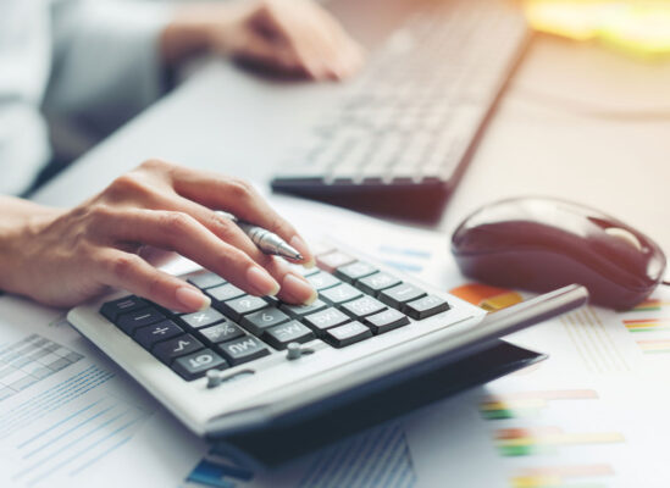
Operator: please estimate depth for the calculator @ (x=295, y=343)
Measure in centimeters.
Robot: 41.1 cm
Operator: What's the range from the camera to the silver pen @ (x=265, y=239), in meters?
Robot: 0.466 m
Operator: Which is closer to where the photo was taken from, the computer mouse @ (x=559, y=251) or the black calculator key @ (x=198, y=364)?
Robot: The black calculator key
